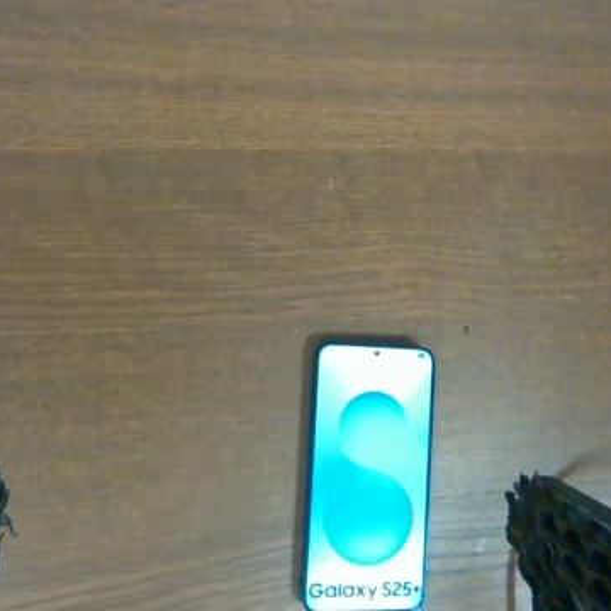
How far is the phone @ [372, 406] from my fingertips?
A. 70.9 cm
B. 24.7 cm
C. 120.2 cm
D. 41.8 cm
Answer: B. 24.7 cm
